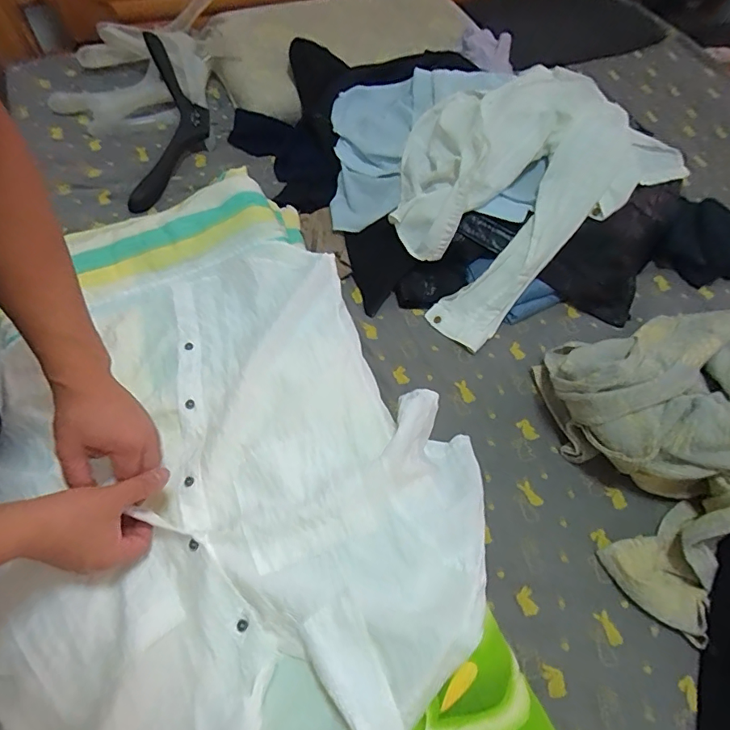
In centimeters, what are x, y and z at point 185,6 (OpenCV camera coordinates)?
(-47.3, -94.5, 122.4)

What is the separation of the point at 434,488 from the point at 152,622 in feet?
1.120

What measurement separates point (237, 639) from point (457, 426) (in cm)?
42.3

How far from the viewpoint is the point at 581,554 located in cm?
64.5

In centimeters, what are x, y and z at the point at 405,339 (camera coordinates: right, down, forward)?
(7.1, -4.5, 81.5)

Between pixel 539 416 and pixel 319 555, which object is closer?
pixel 319 555

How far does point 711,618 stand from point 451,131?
0.860 m

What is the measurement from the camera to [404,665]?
1.437 ft

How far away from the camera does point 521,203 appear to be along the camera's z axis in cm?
86.0

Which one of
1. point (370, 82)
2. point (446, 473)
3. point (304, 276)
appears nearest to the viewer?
point (446, 473)

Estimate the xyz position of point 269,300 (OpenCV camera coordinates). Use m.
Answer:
(-0.142, -0.096, 0.692)

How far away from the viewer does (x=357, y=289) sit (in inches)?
34.30

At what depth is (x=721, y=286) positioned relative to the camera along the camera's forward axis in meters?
0.967

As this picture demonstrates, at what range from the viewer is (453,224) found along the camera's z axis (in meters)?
0.830

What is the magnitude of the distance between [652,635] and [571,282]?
57.8cm

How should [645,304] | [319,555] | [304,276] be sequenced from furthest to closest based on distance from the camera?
[645,304]
[304,276]
[319,555]

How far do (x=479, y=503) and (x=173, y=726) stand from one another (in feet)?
1.286

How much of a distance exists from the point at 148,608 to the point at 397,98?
103.5 cm

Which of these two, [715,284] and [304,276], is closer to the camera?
[304,276]

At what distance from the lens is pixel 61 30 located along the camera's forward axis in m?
1.231

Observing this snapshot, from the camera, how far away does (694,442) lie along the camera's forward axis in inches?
23.89

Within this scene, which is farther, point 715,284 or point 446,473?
point 715,284

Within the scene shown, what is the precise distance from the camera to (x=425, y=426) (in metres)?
0.612
